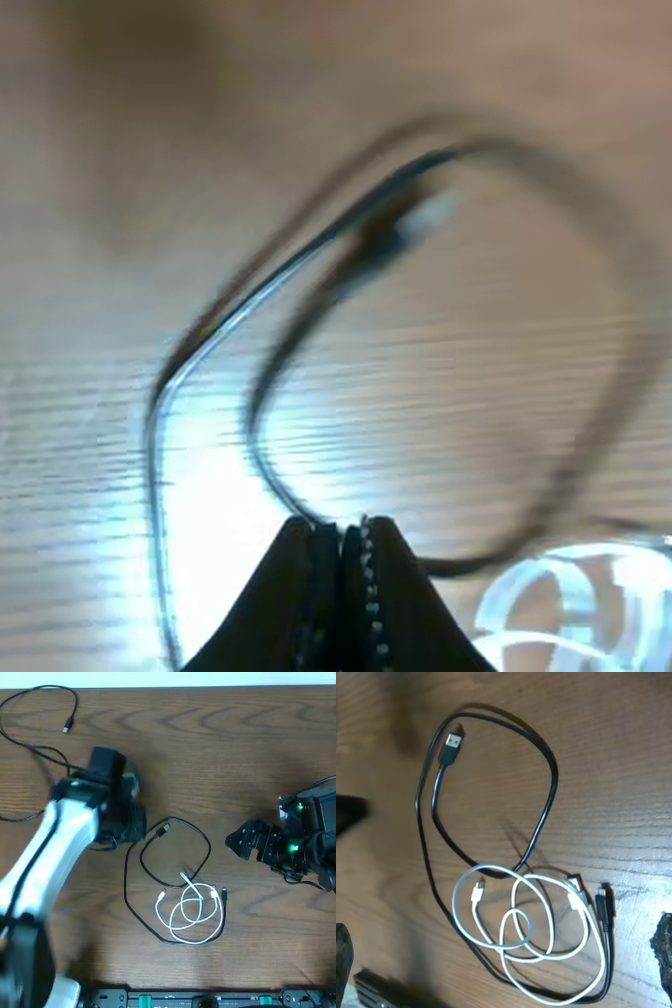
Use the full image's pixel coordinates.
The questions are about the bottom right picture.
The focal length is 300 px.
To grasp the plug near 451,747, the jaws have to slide left.
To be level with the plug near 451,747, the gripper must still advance 23.0 cm.
